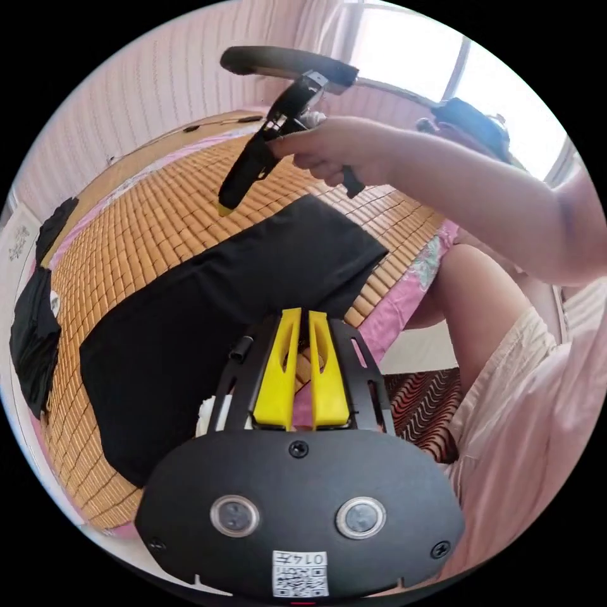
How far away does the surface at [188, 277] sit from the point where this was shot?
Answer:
9.2 in.
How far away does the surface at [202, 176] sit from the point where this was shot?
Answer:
14.5 in.
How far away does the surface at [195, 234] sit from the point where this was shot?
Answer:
11.1 in.
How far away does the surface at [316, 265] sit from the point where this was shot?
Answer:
10.4 in.
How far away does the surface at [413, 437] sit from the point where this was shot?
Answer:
9.3 in.
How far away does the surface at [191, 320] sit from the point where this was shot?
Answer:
8.2 in.
